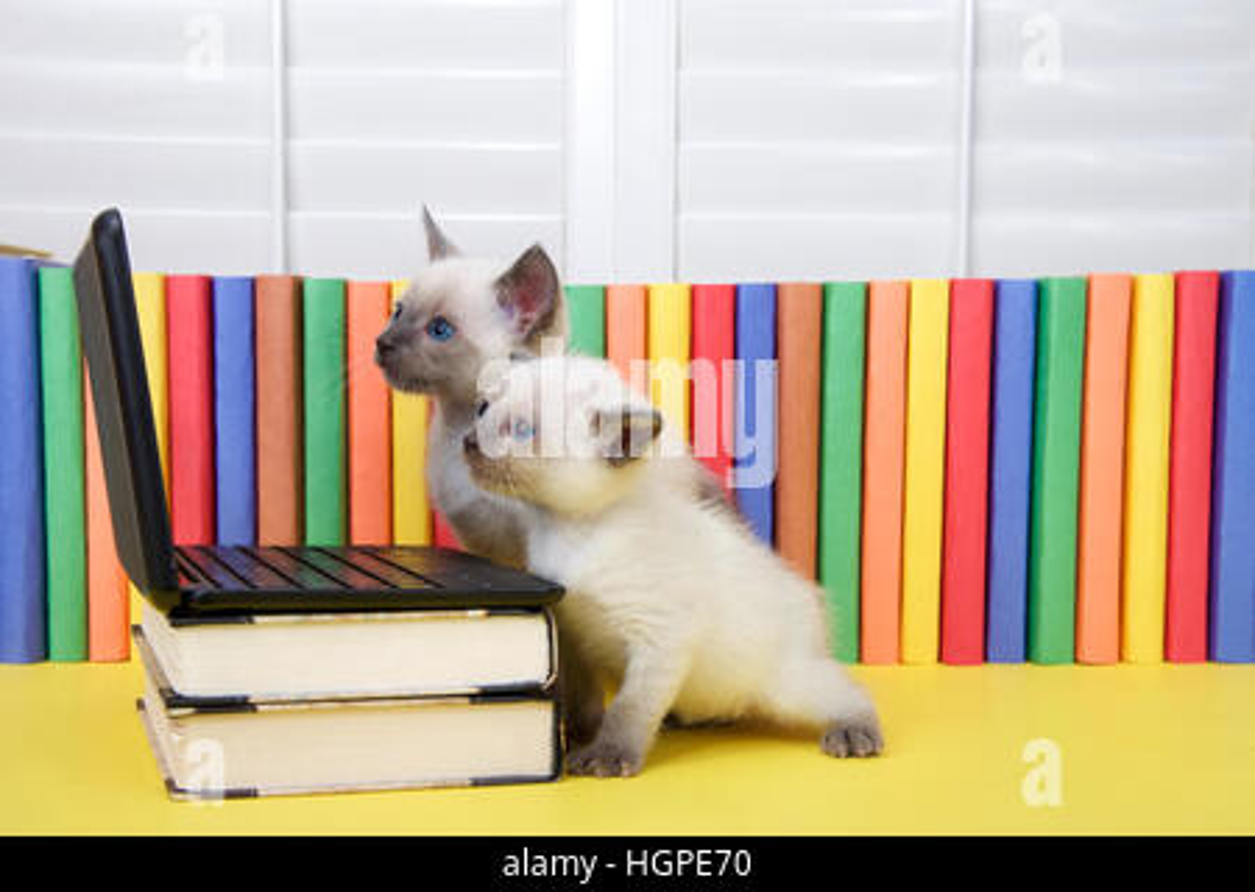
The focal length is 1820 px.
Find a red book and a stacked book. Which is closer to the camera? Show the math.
Red book: pixel (1192, 466), depth ≈ 93.9 cm
Stacked book: pixel (350, 698), depth ≈ 71.8 cm
Comparison: 71.8 < 93.9
Answer: stacked book
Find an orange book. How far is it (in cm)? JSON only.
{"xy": [1103, 469], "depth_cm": 93.7}
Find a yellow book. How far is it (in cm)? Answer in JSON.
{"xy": [1147, 469], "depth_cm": 93.9}
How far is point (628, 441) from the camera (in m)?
0.755
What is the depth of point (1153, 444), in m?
0.939
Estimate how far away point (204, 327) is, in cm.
92.1
